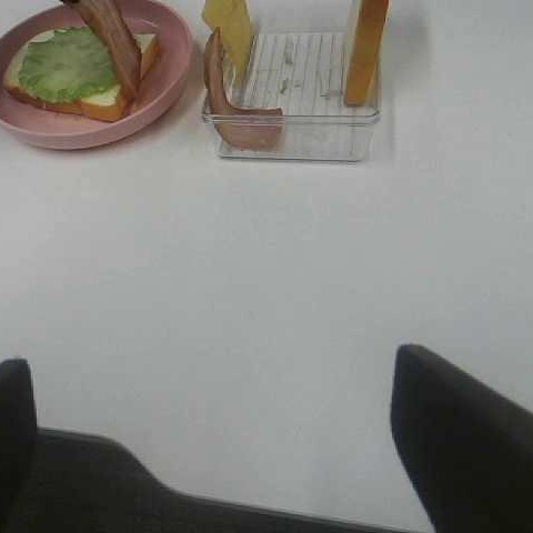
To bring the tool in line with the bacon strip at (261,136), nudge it right.
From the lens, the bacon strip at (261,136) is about seventeen inches away.
